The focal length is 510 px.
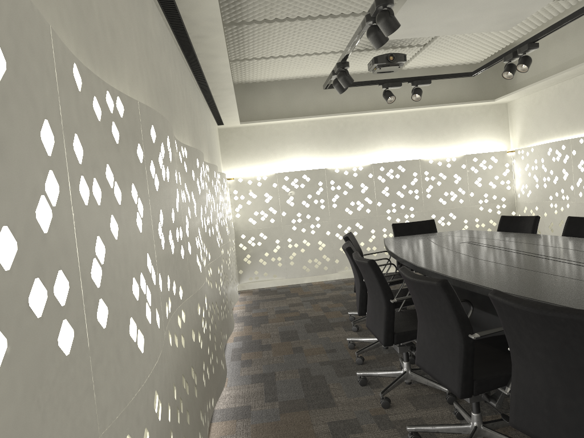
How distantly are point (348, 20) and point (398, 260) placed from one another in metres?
2.10

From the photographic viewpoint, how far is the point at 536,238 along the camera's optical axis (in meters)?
3.47

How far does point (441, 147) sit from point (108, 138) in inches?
232

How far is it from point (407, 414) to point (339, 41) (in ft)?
11.3

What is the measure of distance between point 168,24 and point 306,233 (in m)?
3.96

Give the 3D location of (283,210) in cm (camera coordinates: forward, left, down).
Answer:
(619, 10, -11)

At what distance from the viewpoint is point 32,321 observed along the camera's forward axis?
24.7 inches

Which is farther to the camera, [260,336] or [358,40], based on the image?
[260,336]

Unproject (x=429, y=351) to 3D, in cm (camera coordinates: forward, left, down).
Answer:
(208, -57, 55)

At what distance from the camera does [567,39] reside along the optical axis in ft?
17.0

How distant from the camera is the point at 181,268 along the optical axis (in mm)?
1878

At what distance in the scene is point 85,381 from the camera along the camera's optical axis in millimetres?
779

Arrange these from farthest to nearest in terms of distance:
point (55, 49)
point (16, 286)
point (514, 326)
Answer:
point (514, 326), point (55, 49), point (16, 286)

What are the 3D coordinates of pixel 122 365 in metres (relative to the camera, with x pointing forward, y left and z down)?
(0.93, 0.31, 0.27)

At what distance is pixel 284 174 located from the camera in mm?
6163

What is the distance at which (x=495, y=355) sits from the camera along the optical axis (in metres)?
2.05

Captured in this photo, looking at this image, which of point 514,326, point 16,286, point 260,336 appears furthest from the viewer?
point 260,336

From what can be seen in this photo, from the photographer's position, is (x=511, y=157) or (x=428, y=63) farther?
(x=511, y=157)

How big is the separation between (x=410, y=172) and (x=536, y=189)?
4.74ft

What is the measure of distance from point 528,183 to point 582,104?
1.22m

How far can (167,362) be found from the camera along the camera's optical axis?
1.41 m

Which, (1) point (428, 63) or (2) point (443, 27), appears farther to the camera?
(1) point (428, 63)

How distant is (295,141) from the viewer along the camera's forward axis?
631 centimetres
